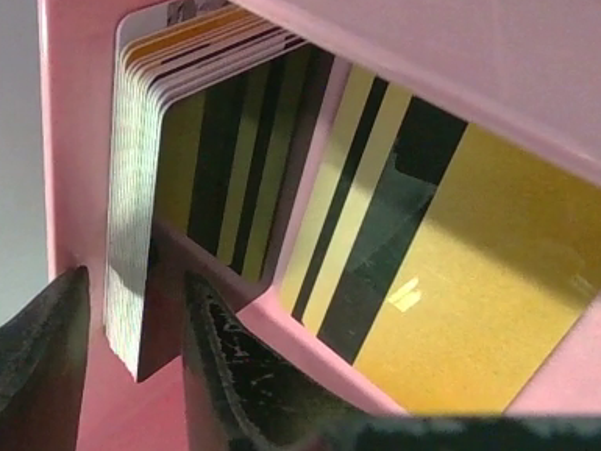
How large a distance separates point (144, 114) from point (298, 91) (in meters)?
0.046

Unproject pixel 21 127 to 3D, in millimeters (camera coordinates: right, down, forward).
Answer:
(-80, -28, 182)

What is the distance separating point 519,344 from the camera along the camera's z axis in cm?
16.0

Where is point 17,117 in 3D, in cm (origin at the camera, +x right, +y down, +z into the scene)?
(-7.9, -3.0, 17.8)

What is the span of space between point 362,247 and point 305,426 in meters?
0.106

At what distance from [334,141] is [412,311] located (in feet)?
0.149

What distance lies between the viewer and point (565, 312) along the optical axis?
15.0cm

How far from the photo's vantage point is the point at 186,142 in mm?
128

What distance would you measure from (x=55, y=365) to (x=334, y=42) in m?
0.064

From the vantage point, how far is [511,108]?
65mm

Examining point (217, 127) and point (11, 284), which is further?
point (11, 284)

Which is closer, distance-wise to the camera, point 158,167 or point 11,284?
point 158,167

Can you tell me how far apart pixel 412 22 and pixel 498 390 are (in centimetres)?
11.6

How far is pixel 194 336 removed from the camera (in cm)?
10.4

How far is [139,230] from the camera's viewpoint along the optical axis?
0.443ft

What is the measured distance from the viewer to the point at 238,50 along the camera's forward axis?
13.0cm

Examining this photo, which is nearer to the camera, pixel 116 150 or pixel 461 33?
pixel 461 33

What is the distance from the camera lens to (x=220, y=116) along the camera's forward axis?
0.434ft

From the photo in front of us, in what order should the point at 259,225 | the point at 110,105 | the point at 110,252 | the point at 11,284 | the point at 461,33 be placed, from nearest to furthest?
the point at 461,33 → the point at 110,105 → the point at 110,252 → the point at 259,225 → the point at 11,284

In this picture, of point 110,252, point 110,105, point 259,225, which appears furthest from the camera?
point 259,225

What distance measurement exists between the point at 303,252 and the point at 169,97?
3.19 inches

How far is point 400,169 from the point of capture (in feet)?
0.515

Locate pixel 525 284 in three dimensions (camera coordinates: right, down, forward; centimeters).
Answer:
(4.5, 1.2, 15.2)
